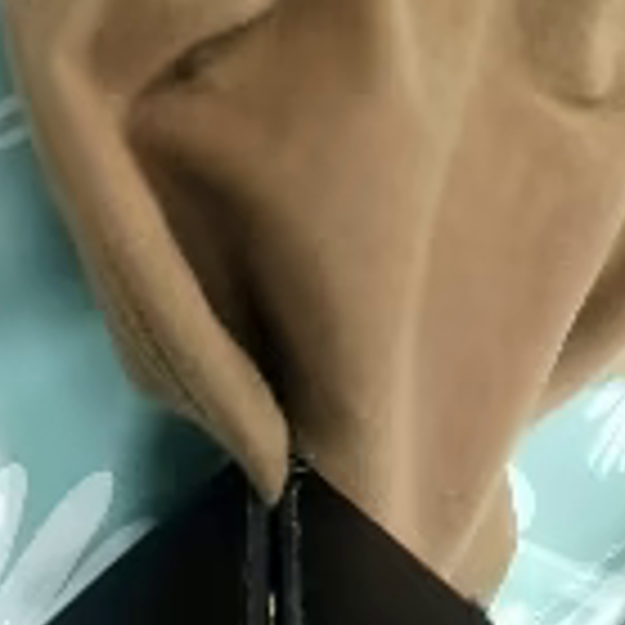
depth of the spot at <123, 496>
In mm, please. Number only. 205
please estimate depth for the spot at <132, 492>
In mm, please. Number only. 207
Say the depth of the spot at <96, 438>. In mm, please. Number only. 194
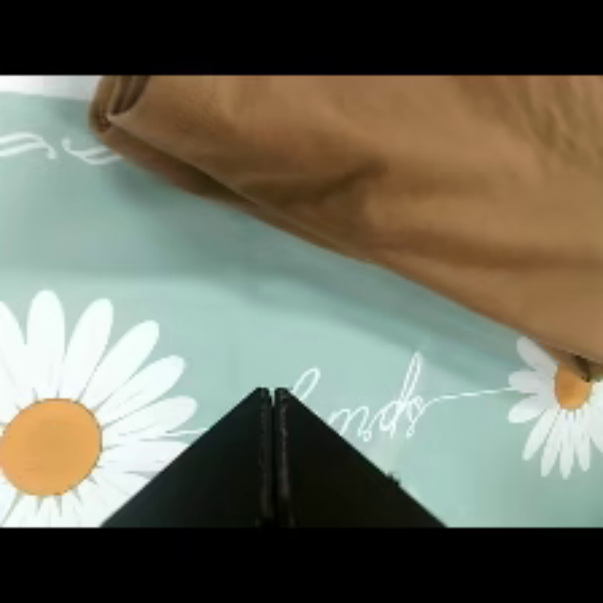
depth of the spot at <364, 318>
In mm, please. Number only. 321
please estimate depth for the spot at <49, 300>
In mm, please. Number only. 248
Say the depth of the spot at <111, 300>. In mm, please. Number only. 260
